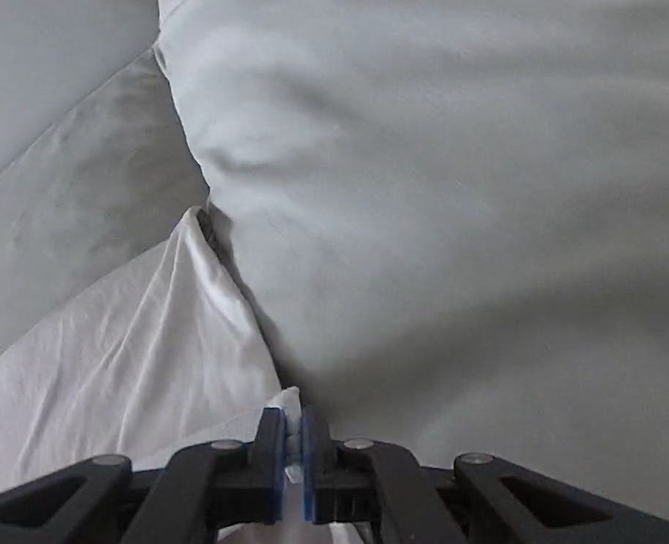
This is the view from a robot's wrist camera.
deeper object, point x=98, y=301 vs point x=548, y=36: Point x=98, y=301
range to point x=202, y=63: 31cm
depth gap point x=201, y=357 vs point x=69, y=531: 18cm
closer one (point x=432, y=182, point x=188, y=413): Point x=432, y=182
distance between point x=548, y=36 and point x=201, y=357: 19cm
